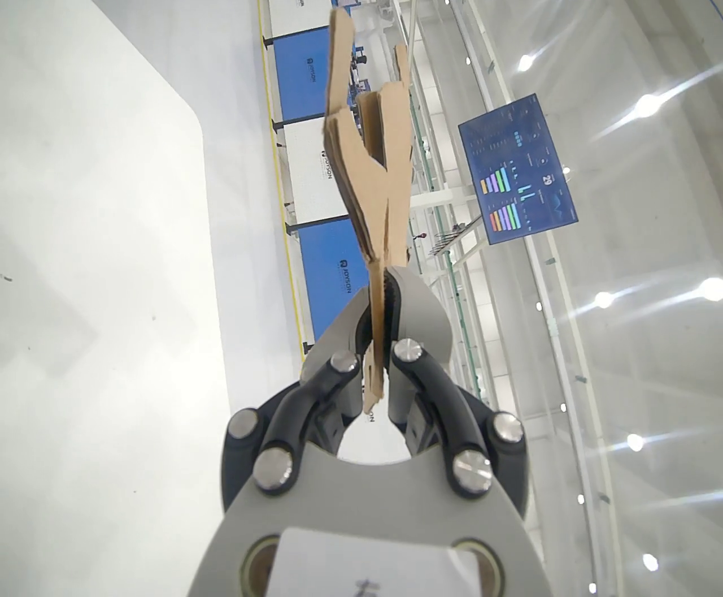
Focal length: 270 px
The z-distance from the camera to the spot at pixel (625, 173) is 192.3 inches.
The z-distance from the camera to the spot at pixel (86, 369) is 12.5 inches.
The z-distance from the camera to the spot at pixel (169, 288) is 19.7 inches.
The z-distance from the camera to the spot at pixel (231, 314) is 79.6 inches.
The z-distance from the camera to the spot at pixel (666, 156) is 167.2 inches.
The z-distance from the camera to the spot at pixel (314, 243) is 138.4 inches.
